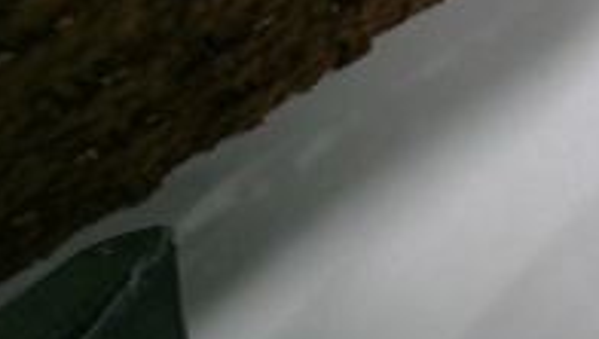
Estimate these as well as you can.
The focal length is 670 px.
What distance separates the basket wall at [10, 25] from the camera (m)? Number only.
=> 0.099
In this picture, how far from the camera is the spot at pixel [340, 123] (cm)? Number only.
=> 14.6
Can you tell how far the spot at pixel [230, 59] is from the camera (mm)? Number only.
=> 125
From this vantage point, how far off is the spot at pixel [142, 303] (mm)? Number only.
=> 78
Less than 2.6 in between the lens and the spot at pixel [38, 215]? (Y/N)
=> N
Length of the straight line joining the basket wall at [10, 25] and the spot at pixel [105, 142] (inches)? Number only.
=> 1.1
